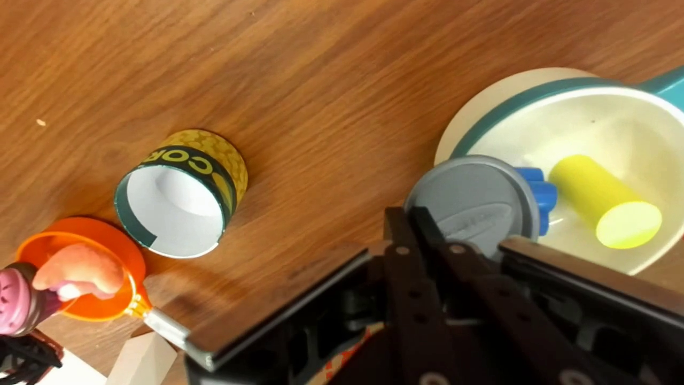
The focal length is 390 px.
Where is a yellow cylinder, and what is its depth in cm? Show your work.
Pixel: (598, 198)
Endpoints: (587, 224), (620, 179)
Apparent span = sqrt((620 - 587)^2 + (224 - 179)^2) = 56 px
Real span ≈ 3.1 cm
Distance from the camera = focal length * real span / apparent span = 390 * 3.1 / 56 = 21.6 cm
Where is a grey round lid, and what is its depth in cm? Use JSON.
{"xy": [476, 194], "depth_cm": 17.1}
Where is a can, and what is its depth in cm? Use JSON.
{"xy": [211, 157], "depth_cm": 23.8}
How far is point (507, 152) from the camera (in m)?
0.242
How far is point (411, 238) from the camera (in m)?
0.131
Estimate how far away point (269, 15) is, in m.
0.221
